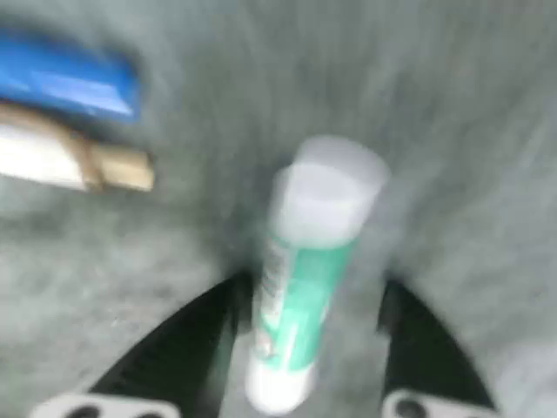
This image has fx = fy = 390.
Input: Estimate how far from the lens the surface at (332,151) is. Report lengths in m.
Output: 0.094 m.
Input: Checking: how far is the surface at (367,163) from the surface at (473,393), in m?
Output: 0.055 m.
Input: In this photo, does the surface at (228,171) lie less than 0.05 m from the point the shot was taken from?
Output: No.
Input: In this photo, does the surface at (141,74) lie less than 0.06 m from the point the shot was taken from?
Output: No.
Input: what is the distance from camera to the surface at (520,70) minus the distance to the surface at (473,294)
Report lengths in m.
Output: -0.048 m.
